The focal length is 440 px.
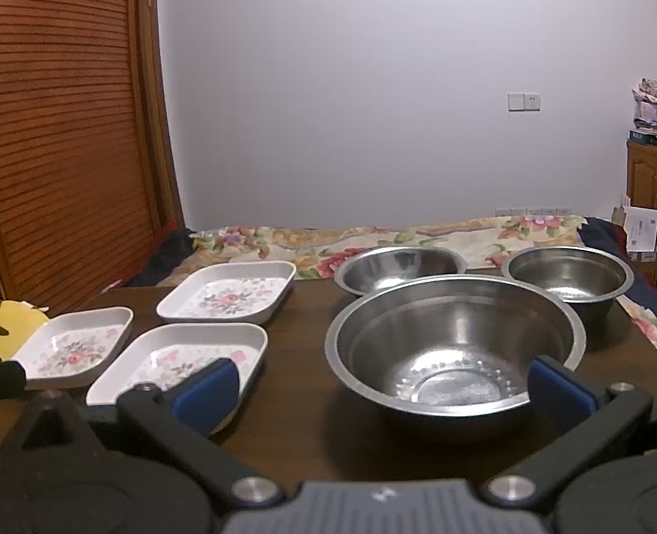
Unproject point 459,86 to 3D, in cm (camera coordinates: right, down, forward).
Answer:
(60.5, -86.5, 189.7)

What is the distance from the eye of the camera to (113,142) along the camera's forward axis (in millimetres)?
1186

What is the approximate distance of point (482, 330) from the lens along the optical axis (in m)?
0.317

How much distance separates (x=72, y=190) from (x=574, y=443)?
1234mm

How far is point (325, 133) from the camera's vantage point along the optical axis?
6.962 feet

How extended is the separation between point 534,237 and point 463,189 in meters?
0.872

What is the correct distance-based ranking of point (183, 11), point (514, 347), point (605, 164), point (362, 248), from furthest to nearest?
1. point (183, 11)
2. point (605, 164)
3. point (362, 248)
4. point (514, 347)

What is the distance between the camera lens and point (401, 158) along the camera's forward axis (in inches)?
82.08

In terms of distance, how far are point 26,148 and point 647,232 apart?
226.5 cm

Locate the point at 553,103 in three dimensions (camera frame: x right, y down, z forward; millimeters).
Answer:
(1069, -797, 1808)

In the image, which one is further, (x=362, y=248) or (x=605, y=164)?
(x=605, y=164)

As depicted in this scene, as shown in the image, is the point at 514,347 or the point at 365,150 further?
the point at 365,150

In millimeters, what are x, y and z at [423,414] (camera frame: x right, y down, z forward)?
(45, 73, 203)

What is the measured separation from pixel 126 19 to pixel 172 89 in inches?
42.86

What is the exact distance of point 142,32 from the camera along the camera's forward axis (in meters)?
1.224

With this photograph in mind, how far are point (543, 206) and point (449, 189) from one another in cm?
49.5

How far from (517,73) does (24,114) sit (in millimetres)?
1990

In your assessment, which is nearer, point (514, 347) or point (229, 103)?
point (514, 347)

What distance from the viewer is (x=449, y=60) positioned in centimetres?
186.1

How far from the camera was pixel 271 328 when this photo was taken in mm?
425

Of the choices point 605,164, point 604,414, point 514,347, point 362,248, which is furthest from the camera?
point 605,164

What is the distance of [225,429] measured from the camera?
292 millimetres

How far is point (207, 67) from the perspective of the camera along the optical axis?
2.125 metres
